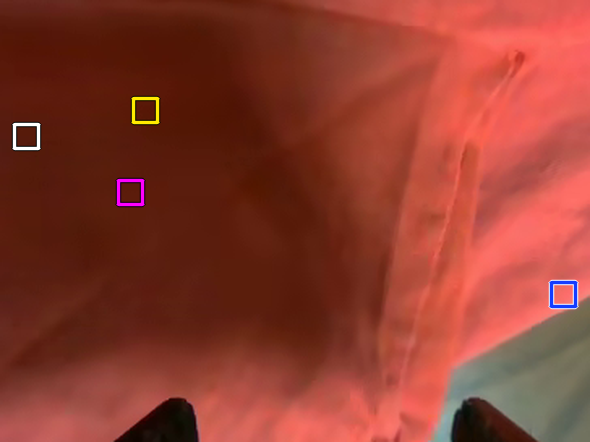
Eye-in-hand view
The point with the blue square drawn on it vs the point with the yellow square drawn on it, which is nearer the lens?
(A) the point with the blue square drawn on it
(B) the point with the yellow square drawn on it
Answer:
B
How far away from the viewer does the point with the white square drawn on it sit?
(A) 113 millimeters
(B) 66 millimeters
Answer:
A
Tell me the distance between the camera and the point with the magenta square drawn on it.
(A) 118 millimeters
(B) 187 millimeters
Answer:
A
